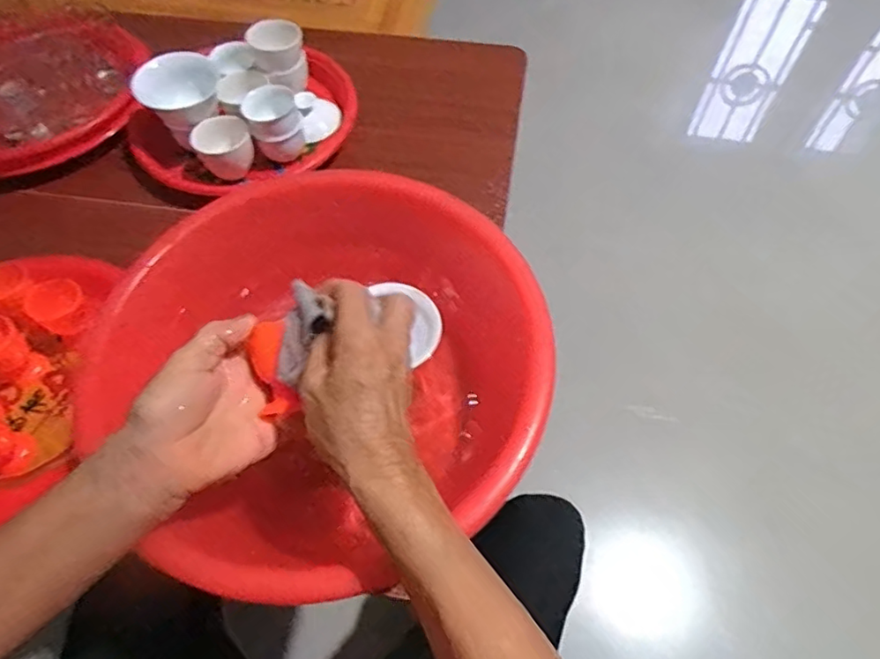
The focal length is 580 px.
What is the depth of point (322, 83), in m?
0.59
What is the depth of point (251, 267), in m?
0.39
